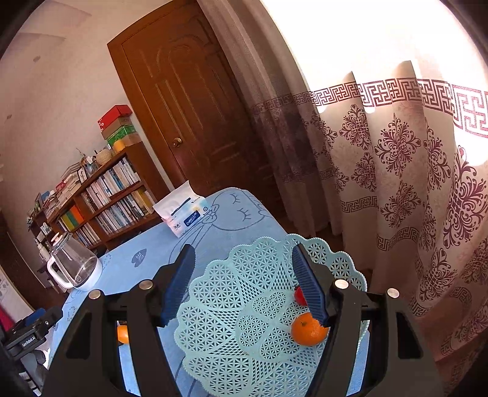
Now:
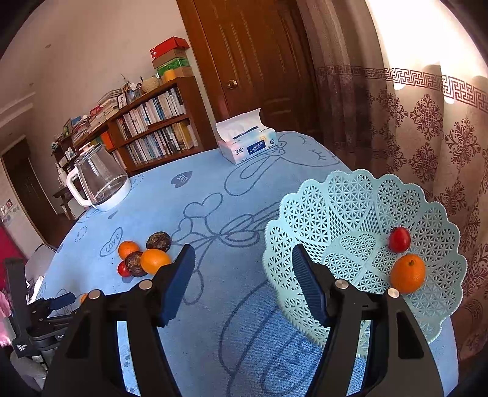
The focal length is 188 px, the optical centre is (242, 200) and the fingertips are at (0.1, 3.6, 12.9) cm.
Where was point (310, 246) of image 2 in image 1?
[225, 313]
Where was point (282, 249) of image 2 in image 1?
[196, 322]
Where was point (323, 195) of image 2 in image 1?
[230, 269]
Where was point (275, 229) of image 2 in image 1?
[187, 308]
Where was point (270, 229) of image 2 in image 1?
[181, 310]
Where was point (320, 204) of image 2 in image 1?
[228, 277]
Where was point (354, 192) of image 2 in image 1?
[260, 258]
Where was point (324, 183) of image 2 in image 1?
[228, 259]
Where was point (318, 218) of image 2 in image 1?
[229, 288]
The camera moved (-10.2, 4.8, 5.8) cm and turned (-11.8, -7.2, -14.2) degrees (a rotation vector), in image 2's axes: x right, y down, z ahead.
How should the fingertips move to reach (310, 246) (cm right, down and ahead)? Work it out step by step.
Same point in image 1: (225, 313)
Lens distortion: too large to triangulate
Estimated depth ≈ 19.6 cm
Right of the camera ≈ 7.7 cm
Down from the camera ≈ 5.2 cm
From the fingertips = (right, down, depth) − fingertips = (7.7, 5.2, 19.6) − (0.1, 3.6, 12.9) = (7.6, 1.6, 6.7) cm
Between the fingers? no
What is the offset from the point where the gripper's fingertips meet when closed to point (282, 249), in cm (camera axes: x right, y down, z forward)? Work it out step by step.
Same point in image 1: (196, 322)
Lens distortion: too large to triangulate
Estimated depth ≈ 17.4 cm
Right of the camera ≈ 3.9 cm
Down from the camera ≈ 4.8 cm
From the fingertips = (right, down, depth) − fingertips = (3.9, 4.8, 17.4) − (0.1, 3.6, 12.9) = (3.8, 1.2, 4.5) cm
Between the fingers? no
